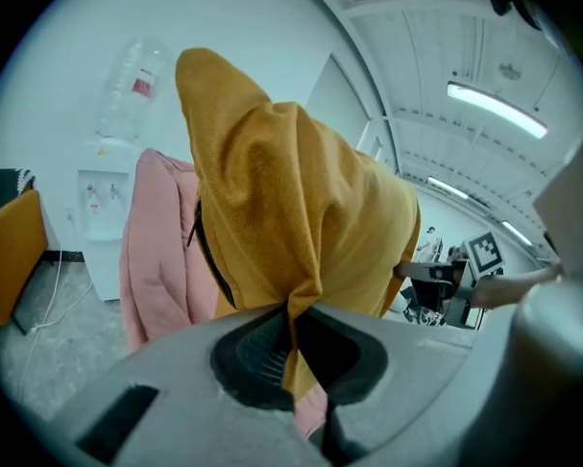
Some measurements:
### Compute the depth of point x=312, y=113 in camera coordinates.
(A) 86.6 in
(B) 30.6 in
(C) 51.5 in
C

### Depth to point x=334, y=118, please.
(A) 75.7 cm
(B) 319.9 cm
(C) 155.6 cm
C

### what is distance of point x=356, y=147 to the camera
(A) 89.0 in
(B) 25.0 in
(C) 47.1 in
A

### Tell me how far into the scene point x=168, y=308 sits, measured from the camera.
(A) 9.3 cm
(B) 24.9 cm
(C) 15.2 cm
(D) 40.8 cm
B

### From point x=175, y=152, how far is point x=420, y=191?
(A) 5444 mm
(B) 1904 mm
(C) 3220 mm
A

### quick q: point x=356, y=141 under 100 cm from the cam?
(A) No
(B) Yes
A

